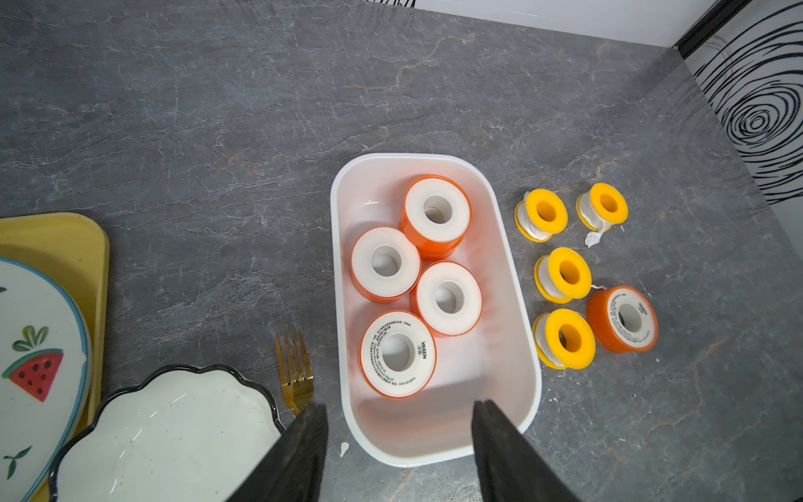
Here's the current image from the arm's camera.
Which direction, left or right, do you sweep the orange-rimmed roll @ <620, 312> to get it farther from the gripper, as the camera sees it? right
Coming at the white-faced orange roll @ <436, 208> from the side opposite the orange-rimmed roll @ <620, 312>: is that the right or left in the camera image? left
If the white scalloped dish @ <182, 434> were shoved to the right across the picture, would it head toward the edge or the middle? the middle
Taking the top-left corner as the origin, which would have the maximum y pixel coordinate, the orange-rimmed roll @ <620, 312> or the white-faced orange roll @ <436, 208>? the orange-rimmed roll
